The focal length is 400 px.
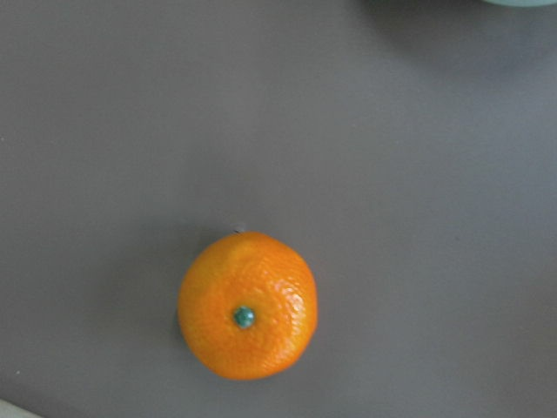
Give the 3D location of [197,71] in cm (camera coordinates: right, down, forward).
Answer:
(-4.9, -8.2, 24.2)

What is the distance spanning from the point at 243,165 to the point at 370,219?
0.082m

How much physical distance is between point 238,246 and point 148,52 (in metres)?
0.136

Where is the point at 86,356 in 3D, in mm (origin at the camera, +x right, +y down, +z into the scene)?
(-118, 91, 247)

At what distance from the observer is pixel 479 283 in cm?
23.2

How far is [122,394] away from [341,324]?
0.140 meters

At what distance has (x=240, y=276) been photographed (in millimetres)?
186

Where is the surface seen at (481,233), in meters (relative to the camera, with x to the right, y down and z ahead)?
(0.116, 0.015, 0.232)

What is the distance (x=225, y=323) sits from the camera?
18.5cm

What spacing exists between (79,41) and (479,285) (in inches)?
11.01

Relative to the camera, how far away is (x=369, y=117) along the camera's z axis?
0.235 m

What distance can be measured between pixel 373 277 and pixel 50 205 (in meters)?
0.201

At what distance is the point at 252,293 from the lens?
7.23 inches

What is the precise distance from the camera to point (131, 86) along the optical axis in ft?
0.801

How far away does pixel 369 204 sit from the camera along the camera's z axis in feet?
0.773

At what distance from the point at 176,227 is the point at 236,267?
7.1cm

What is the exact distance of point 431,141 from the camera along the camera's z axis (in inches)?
9.17

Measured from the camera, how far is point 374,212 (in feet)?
0.772
